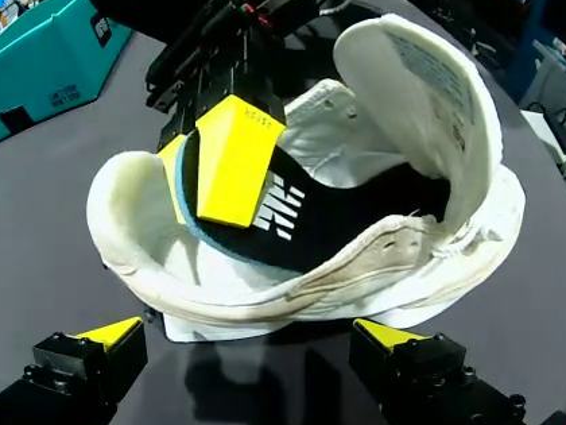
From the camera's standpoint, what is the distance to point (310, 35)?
0.36m

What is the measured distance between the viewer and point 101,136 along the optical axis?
26.8cm

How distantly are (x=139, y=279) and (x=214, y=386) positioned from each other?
0.334 ft

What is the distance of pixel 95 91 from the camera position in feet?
0.98

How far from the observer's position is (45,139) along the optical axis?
27.7 centimetres

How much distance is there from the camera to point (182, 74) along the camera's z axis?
131 mm

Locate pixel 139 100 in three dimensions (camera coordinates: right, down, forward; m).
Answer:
(-0.171, -0.138, 0.295)

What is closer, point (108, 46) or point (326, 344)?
point (326, 344)

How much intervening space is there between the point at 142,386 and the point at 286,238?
0.15 metres

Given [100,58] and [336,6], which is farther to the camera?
[336,6]

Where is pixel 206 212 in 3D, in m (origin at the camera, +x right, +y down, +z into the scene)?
(-0.024, 0.000, 0.087)

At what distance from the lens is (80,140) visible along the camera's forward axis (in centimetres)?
26.8

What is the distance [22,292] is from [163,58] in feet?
0.81

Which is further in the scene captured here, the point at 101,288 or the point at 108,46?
the point at 108,46

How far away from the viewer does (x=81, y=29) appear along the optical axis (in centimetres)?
24.5

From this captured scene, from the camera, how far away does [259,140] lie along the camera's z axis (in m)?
0.09

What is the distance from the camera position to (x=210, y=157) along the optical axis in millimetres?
89

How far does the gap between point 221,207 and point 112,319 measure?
15.8 centimetres

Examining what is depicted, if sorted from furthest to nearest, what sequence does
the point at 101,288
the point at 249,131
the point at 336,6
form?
1. the point at 336,6
2. the point at 101,288
3. the point at 249,131

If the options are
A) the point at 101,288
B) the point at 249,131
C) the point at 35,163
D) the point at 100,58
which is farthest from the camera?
the point at 100,58

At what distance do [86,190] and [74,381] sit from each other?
239mm

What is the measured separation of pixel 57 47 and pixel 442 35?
2.001ft

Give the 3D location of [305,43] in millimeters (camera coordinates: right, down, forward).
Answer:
(35, -233, 346)
